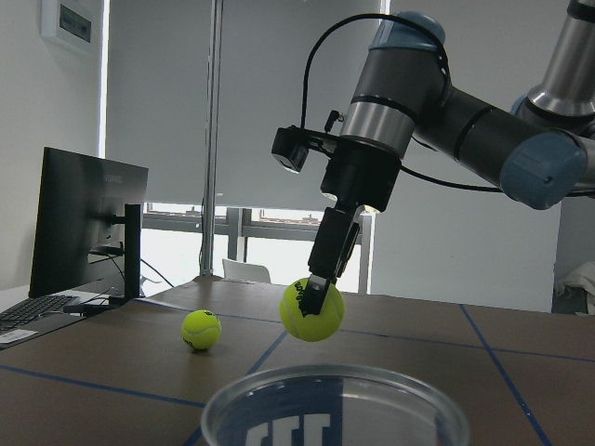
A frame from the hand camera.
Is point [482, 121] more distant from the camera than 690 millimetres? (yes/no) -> no
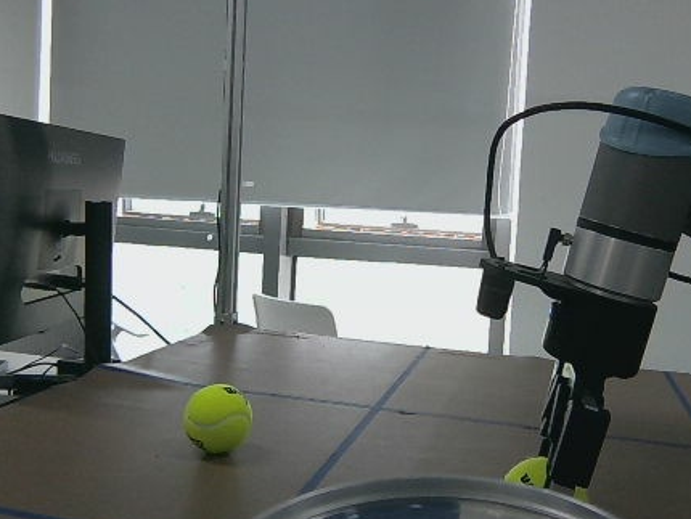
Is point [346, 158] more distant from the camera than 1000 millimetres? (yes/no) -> yes
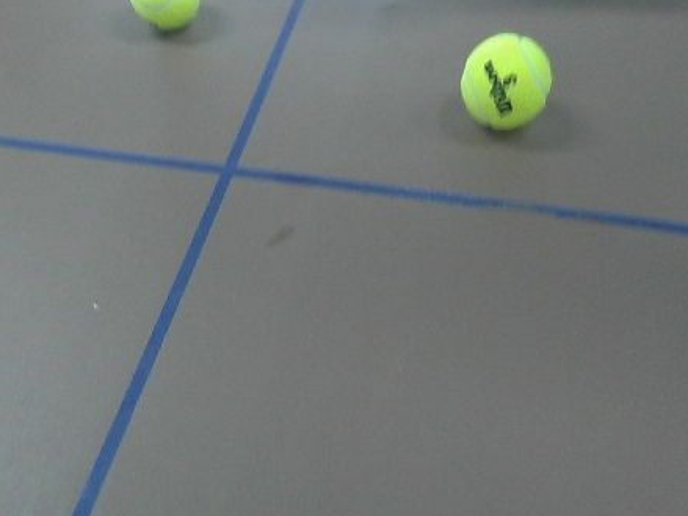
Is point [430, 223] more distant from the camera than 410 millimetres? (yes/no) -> yes
